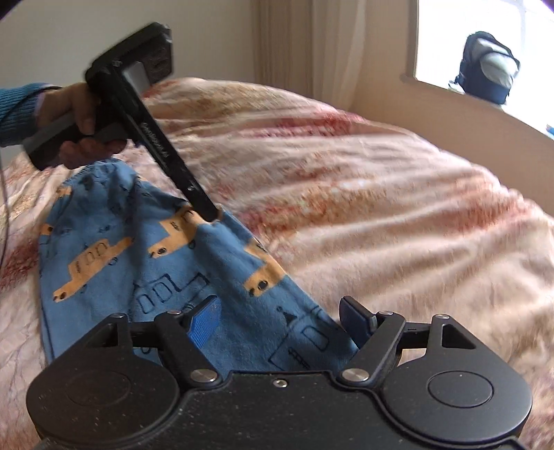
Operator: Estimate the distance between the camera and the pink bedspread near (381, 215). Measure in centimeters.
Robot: 22.2
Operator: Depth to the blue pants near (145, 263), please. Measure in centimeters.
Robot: 20.1
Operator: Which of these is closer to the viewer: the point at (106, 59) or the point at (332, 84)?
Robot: point at (106, 59)
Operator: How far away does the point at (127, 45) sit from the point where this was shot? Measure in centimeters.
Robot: 11.9
